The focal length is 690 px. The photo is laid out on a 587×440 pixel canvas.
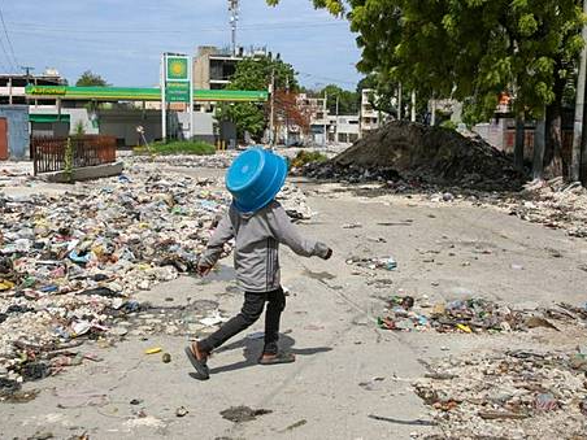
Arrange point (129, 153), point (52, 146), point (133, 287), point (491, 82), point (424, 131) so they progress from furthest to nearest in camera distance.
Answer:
point (129, 153) → point (424, 131) → point (52, 146) → point (491, 82) → point (133, 287)

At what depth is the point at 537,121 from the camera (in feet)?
68.7

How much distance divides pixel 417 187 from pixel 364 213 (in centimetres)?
669

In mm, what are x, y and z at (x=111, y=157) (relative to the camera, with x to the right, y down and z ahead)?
(-6923, -2365, 25965)

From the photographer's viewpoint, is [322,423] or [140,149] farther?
[140,149]

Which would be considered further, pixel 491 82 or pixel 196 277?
pixel 491 82

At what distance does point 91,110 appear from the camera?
6155cm

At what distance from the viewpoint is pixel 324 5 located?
20.2 metres

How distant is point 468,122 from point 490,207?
398 cm

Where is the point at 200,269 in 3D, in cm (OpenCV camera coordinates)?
(-69, 37, 511)

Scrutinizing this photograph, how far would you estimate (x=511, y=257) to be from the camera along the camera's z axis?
10.6m

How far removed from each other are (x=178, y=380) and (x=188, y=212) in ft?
29.3

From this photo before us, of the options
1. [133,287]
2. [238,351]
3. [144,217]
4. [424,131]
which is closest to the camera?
[238,351]

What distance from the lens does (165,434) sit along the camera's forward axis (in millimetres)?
4148

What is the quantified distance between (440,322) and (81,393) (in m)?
3.47

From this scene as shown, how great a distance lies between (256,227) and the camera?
5048 mm

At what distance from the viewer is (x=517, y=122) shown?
1052 inches

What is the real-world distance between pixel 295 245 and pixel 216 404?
4.10ft

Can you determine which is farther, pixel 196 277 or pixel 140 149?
pixel 140 149

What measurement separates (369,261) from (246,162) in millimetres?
5162

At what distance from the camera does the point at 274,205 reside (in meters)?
5.08

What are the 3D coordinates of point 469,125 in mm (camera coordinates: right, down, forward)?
(5447, -2939, 21655)

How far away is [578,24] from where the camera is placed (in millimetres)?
17848
